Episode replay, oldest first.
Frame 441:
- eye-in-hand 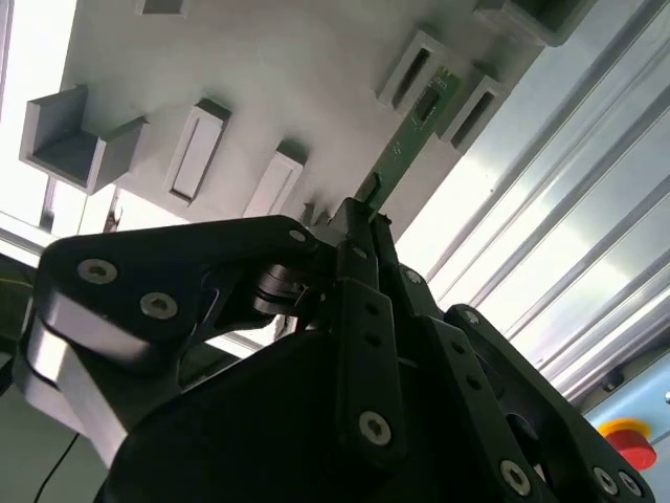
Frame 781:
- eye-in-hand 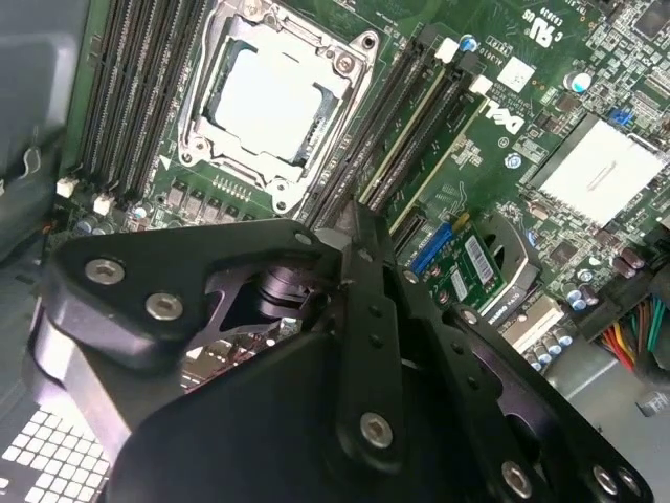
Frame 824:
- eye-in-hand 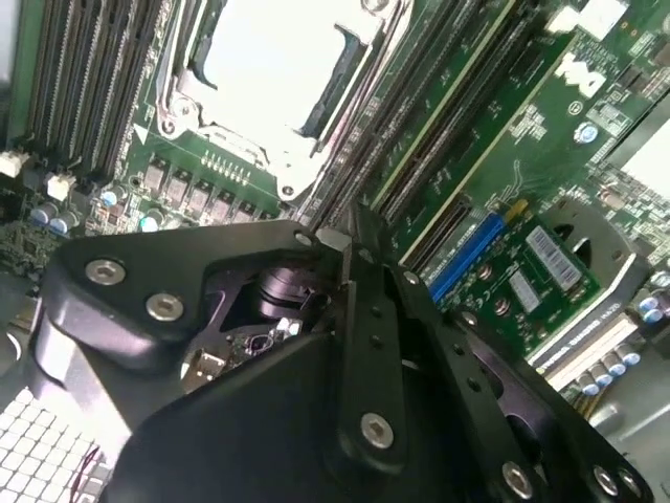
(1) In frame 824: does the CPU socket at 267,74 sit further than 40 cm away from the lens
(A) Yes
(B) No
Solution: B
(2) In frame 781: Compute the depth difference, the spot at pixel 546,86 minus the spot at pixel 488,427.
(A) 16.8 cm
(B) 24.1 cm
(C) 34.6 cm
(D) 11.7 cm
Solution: D
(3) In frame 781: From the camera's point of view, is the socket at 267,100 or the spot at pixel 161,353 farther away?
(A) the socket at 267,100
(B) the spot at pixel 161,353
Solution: A
